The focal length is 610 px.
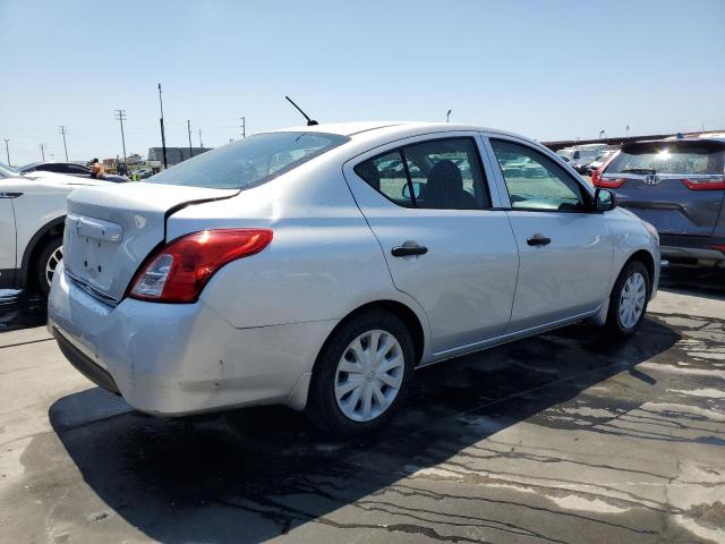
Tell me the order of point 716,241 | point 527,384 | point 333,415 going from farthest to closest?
point 716,241 → point 527,384 → point 333,415

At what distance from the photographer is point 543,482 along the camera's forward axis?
2.75 meters

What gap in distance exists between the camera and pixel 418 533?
236 centimetres

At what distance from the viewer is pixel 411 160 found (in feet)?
10.8

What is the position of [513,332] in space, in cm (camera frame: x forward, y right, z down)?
(387, 96, 39)

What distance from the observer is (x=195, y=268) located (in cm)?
243

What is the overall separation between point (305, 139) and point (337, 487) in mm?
1805

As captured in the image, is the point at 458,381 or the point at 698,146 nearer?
the point at 458,381

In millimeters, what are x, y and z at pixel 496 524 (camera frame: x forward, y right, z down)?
(2426, 537, 1008)

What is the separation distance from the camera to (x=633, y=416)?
348 centimetres

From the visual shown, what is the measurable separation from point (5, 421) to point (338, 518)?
2062 millimetres

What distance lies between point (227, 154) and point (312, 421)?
5.22 ft

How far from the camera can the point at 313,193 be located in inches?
112

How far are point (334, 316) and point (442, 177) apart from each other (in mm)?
1150

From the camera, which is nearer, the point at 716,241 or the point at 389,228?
the point at 389,228

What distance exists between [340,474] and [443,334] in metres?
0.99

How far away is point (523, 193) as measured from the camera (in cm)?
387

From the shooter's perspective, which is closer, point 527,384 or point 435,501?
point 435,501

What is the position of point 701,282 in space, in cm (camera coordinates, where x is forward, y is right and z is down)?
(730, 409, 13)

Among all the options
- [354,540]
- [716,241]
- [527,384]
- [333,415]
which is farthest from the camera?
[716,241]

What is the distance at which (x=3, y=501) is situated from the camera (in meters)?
2.55

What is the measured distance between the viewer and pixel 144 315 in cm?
244

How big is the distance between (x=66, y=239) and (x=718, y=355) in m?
4.58
